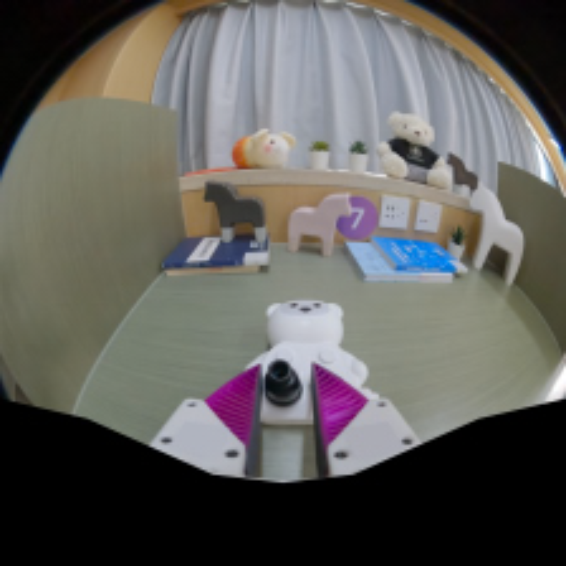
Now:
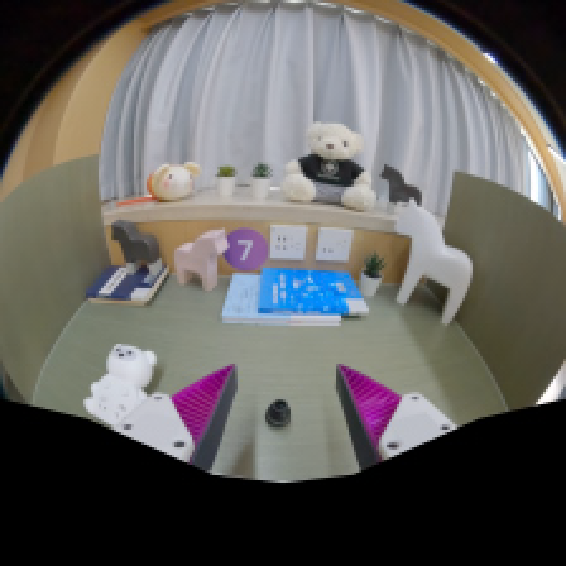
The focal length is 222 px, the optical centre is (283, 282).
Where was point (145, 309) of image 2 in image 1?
[260, 275]
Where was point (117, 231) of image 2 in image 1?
[215, 190]
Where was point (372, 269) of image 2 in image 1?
[458, 238]
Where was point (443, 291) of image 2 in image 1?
[504, 258]
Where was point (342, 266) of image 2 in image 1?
[432, 236]
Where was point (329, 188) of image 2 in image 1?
[417, 168]
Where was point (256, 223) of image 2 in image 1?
[368, 192]
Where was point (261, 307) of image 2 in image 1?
[397, 264]
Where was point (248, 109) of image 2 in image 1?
[311, 96]
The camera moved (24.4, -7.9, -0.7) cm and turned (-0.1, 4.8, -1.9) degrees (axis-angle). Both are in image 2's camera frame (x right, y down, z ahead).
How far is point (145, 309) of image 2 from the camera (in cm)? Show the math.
In image 1: (260, 275)
Lens distortion: too large to triangulate
Estimated depth ≈ 43.8 cm
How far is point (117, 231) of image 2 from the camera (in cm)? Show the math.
In image 1: (215, 190)
Lens distortion: too large to triangulate
Estimated depth ≈ 43.3 cm
